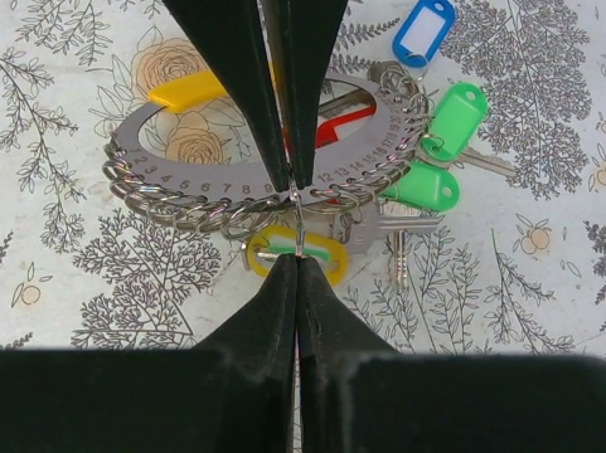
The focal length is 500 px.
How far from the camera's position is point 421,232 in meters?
0.231

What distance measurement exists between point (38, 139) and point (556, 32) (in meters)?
0.274

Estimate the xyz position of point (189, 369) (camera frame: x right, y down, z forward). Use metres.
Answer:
(-0.008, 0.010, 0.034)

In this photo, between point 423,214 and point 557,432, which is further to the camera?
point 423,214

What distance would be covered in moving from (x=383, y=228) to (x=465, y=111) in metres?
0.076

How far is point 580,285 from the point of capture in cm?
23.9

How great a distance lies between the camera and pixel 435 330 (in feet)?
0.733

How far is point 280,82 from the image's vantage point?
12.8cm

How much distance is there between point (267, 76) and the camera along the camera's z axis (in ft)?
0.392

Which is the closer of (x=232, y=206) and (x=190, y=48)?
(x=232, y=206)

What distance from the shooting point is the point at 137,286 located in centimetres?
20.8

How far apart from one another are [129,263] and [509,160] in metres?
0.189

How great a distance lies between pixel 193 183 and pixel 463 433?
0.147m

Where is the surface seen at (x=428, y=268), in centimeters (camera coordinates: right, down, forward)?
(5.8, 1.9, 22.9)

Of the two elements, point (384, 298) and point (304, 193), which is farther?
point (384, 298)

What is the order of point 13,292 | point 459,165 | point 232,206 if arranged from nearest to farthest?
point 232,206, point 13,292, point 459,165

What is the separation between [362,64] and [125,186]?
138mm

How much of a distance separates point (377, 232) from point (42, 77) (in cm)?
16.9

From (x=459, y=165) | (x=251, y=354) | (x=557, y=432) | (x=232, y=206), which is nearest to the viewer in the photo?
(x=557, y=432)

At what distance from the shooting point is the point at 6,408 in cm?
3.2

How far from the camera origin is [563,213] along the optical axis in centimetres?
24.6

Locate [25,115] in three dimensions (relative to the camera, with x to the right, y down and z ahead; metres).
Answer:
(-0.124, -0.050, 0.216)

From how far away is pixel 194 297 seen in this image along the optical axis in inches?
8.31
